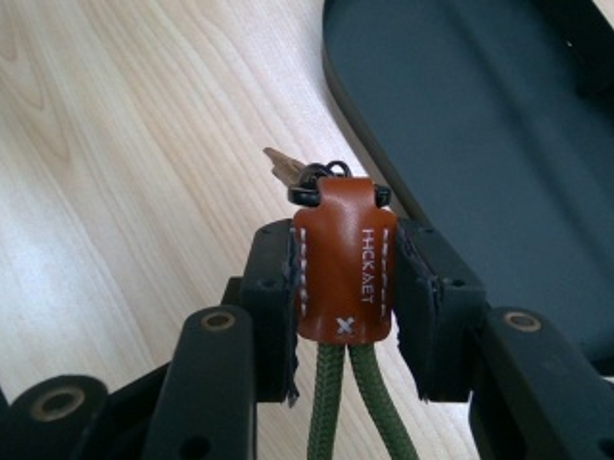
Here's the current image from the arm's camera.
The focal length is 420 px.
Q1. What depth would a depth sensor at the camera report for the spot at (511, 409)? (in cm)
A1. Approximately 5.7cm

Q2. Given 3.2cm, is the spot at (461, 395) nearer the camera than that?
A2. No

Q3. distance camera the spot at (58, 411)
(in cm)
A3. Approximately 5.4cm

Q4. Please tell me whether the spot at (70, 242) or the spot at (233, 380) is farther from the camera.
A4. The spot at (70, 242)

Q5. So how far away from us is the spot at (474, 361) in this picture? (in cm)
A5. Approximately 7.4cm

Q6. If I'm looking through this camera, how far away is the spot at (400, 372)? (in cm)
A6. Approximately 24.9cm

